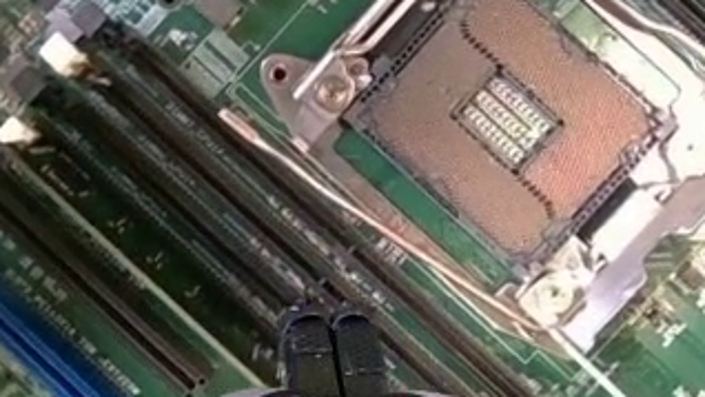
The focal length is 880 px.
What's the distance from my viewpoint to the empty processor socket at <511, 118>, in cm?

Relative to the camera, the empty processor socket at <511, 118> sits at a depth of 20.5cm.

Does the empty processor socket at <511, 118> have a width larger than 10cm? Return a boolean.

False

